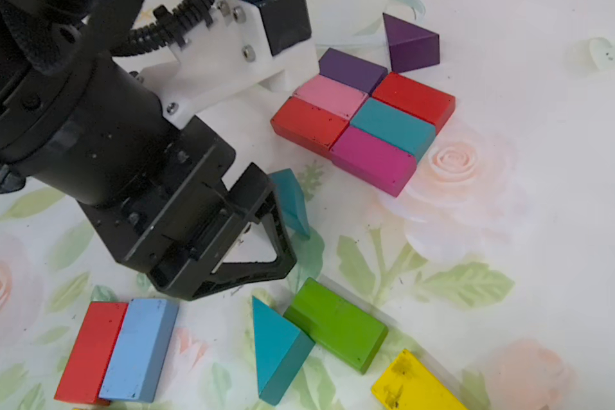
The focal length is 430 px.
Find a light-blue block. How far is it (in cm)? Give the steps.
Position in the image: (140, 349)
Edge pixels: (115, 343), (164, 357)
Apparent size = √((164 - 115)² + (357 - 343)²) = 51 px
Physical size ≈ 3.2 cm
Depth = focal length × physical size / apparent size = 430 × 3.2 / 51 = 27.0 cm
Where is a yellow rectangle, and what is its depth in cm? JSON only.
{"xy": [410, 392], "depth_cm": 23.6}
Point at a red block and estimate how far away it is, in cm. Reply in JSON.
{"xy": [80, 384], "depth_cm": 26.5}
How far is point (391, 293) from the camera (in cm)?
27.9
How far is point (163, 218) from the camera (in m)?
0.184
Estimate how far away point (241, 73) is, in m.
0.216
